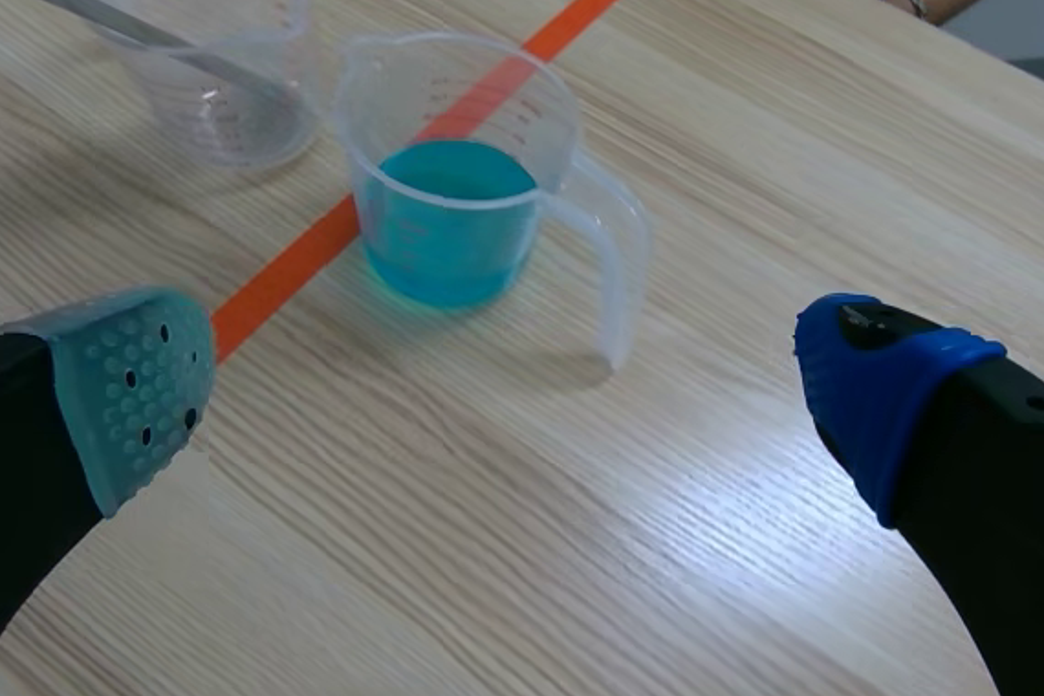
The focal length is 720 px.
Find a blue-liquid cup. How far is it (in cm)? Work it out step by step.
Position in the image: (456, 127)
Endpoints: (453, 307), (536, 60)
Size in the image = sqrt((536 - 453)**2 + (307 - 60)**2) = 261 px
Physical size ~ 11.2 cm
Depth = focal length * physical size / size in the image = 720 * 11.2 / 261 = 30.9 cm
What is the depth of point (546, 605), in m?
0.272
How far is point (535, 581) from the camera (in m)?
0.276
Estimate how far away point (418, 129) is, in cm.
32.8
